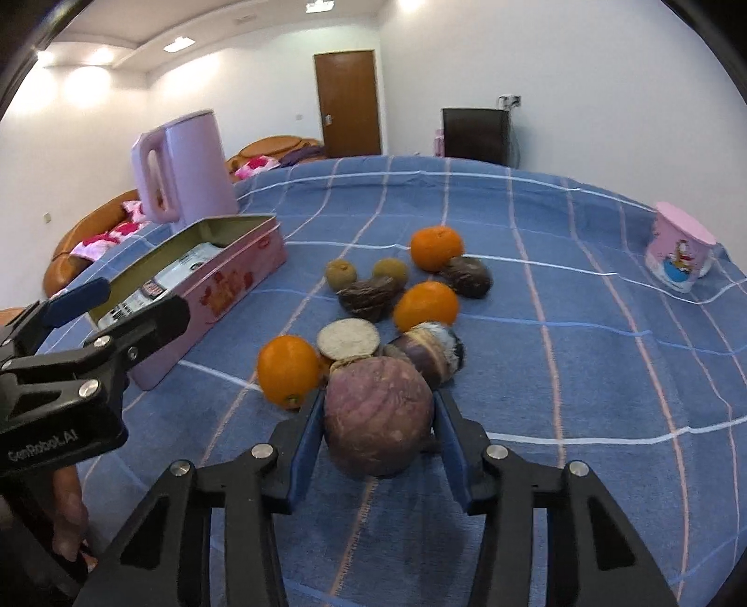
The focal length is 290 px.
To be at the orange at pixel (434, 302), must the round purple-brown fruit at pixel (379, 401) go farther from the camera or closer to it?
farther
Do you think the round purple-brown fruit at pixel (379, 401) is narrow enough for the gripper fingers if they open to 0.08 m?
Yes.
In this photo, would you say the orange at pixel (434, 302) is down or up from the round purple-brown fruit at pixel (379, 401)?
up
